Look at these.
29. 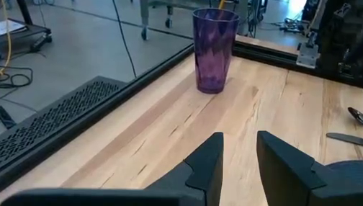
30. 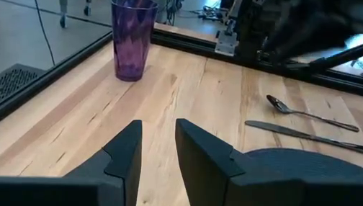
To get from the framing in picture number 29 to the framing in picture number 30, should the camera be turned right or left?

right

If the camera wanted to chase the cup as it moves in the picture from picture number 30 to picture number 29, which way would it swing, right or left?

right

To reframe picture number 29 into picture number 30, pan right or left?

right

